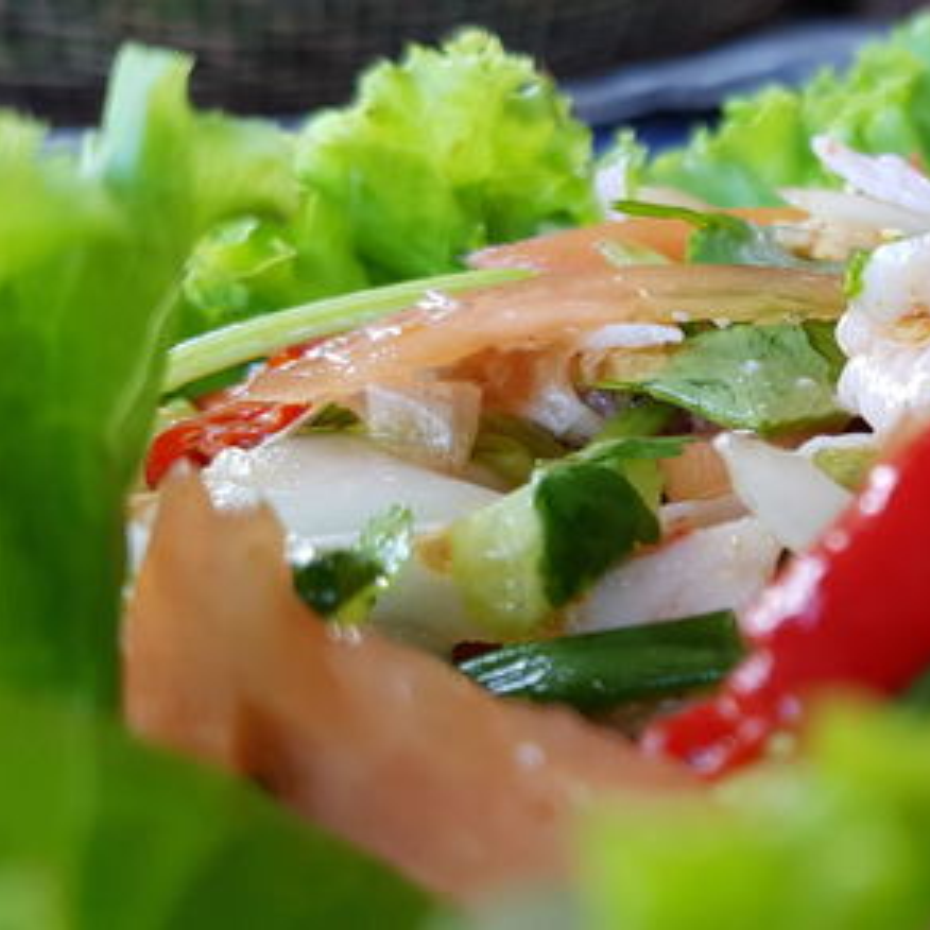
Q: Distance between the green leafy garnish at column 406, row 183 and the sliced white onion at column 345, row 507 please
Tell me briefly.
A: They're about 113 mm apart.
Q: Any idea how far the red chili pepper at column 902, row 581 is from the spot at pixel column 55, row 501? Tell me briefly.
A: Around 67 mm.
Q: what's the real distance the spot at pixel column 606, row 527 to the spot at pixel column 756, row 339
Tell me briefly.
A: They're about 36 mm apart.
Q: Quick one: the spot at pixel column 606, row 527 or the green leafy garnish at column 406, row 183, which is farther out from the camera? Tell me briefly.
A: The green leafy garnish at column 406, row 183 is further away.
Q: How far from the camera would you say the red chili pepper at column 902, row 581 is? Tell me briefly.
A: Estimated at 239 mm.
